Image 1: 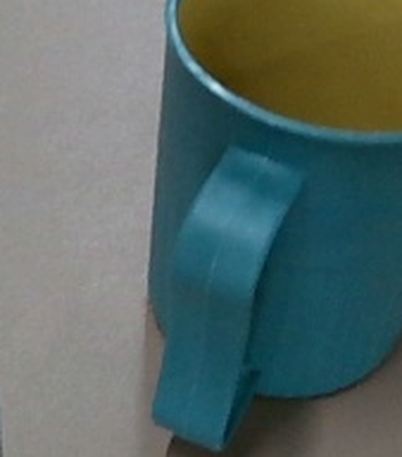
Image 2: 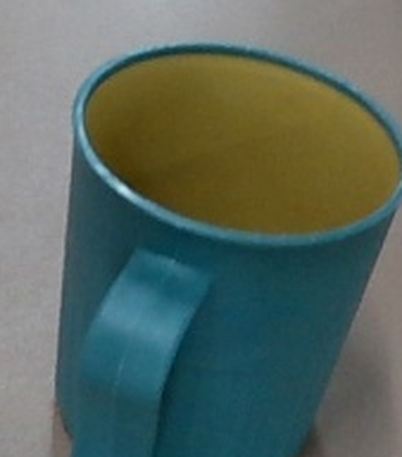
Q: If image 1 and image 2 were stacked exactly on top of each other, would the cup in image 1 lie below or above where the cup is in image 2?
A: above
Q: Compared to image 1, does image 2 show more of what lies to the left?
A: no
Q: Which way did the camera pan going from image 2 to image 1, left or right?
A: left
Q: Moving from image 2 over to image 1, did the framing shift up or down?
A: down
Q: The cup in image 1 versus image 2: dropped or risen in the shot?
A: risen
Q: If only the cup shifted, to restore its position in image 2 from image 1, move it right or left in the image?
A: left
